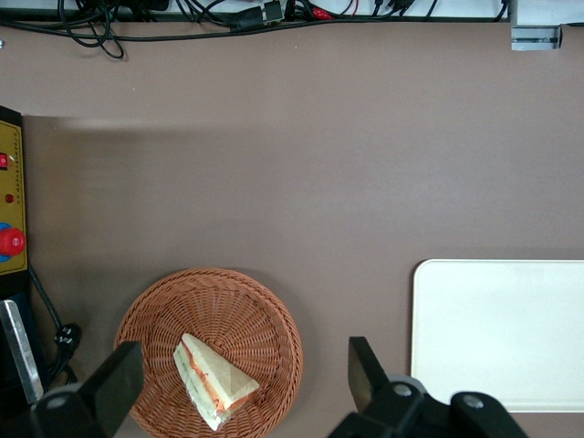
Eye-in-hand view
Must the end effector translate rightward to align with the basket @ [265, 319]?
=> no
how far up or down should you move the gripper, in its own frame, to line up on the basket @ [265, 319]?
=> down 17.5 cm
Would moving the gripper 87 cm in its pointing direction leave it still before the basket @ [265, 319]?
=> no
